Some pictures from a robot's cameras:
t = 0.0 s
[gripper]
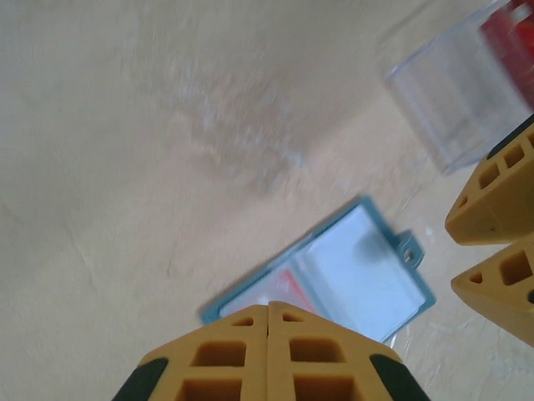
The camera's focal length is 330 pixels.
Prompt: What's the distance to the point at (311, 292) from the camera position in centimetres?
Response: 24.2 centimeters

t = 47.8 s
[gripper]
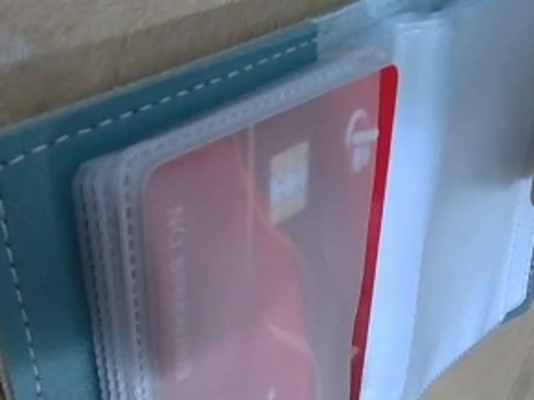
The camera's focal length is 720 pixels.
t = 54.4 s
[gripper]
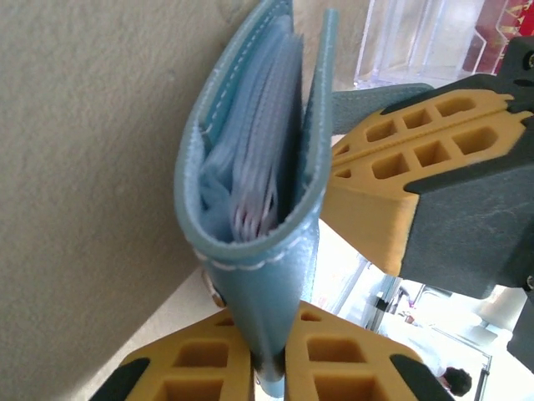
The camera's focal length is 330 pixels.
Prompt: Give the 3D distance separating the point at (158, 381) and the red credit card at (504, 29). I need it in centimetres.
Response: 23.7 centimeters

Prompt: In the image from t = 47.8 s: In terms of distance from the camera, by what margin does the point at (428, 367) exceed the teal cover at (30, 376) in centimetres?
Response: 9.0 centimeters

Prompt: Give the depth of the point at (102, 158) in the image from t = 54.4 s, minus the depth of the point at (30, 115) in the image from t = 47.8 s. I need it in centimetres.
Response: -2.1 centimeters

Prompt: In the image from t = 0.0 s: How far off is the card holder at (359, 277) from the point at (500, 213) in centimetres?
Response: 13.0 centimeters

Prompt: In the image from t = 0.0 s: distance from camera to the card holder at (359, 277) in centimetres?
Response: 25.1 centimeters

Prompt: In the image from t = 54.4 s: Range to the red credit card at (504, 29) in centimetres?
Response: 18.3 centimeters

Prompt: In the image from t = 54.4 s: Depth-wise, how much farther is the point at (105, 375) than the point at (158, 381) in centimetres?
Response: 2.7 centimeters

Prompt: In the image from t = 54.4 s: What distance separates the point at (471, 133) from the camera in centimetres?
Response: 9.5 centimeters

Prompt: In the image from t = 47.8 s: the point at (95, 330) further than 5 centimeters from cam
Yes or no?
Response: Yes

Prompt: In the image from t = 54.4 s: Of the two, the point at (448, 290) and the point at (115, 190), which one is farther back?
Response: The point at (448, 290)

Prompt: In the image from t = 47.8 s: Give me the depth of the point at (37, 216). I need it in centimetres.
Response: 8.0 centimeters

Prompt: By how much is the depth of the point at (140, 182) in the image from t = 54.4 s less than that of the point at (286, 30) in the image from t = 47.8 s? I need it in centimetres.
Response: 3.5 centimeters

